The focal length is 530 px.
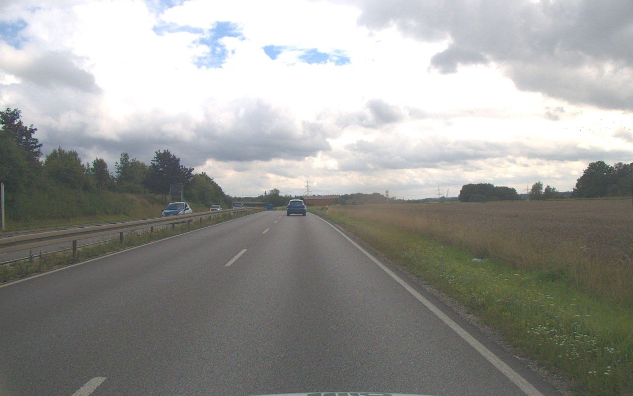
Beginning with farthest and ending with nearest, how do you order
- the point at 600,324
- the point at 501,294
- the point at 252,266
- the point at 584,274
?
the point at 252,266 → the point at 584,274 → the point at 501,294 → the point at 600,324

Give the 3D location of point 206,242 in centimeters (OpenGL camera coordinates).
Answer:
(-414, -163, -1905)

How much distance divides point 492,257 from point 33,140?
53990 mm

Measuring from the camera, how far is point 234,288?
29.9ft

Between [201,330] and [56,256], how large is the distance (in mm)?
10576

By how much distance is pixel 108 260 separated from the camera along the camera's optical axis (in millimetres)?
13866

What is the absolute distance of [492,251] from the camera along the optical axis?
51.3 feet

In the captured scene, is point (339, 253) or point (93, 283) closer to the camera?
point (93, 283)

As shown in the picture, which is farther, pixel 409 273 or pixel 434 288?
pixel 409 273

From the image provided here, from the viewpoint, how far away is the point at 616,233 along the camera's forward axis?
16606mm

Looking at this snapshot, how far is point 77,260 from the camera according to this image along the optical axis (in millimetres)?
13910

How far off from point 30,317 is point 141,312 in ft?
4.57

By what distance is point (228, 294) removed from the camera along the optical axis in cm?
856

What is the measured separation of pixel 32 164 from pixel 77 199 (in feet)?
32.7

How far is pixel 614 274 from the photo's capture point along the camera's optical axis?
400 inches

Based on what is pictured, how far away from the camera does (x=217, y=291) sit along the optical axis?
29.2ft

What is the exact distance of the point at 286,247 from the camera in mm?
16667

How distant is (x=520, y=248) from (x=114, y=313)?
34.5 ft

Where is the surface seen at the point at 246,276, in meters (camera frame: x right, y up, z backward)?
(-1.50, -1.55, -10.61)

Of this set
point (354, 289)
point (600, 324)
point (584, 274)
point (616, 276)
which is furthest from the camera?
point (584, 274)

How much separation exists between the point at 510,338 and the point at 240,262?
8.19m

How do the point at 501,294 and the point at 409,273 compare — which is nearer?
the point at 501,294

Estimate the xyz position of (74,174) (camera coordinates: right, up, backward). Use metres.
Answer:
(-31.67, 2.51, -68.05)
